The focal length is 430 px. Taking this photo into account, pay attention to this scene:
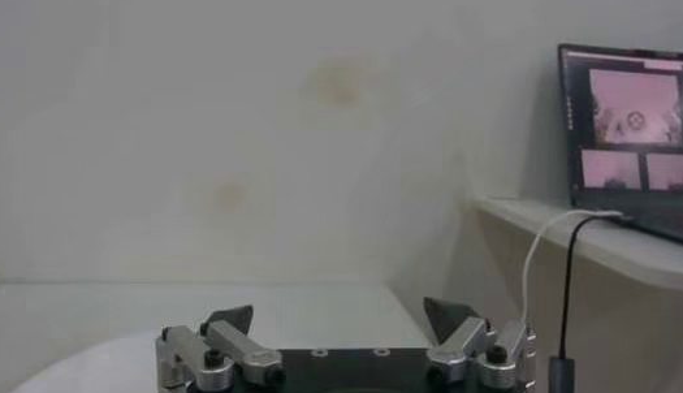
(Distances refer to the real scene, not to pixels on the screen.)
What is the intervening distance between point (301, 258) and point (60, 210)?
35.5 centimetres

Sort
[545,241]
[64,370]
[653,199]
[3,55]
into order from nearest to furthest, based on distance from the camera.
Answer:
1. [64,370]
2. [3,55]
3. [653,199]
4. [545,241]

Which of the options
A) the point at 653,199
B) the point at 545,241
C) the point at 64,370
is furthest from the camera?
the point at 545,241

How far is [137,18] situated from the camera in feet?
1.848

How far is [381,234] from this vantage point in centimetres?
68.9

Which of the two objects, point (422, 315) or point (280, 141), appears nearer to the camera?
point (280, 141)

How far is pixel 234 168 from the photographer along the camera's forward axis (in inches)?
24.66

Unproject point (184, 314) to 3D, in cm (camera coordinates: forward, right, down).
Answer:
(55.3, -20.7, 15.5)

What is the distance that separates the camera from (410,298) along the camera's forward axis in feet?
2.360

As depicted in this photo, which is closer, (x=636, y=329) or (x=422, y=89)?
(x=422, y=89)

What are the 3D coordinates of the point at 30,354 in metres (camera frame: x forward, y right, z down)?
(0.442, -0.335, 0.170)

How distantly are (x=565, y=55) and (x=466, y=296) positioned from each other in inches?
15.92

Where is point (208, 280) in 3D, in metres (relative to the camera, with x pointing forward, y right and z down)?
(0.652, -0.205, 0.129)

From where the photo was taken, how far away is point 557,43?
67.7cm

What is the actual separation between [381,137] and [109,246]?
434 millimetres

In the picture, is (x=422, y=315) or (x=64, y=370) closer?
(x=64, y=370)

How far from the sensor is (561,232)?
18.81 inches

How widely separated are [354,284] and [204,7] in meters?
0.460

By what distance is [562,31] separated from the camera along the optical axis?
2.213 feet

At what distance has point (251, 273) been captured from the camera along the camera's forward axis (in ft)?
2.175

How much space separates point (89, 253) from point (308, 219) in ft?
1.074

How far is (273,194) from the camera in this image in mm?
645

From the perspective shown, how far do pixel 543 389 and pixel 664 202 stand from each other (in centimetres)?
37.0
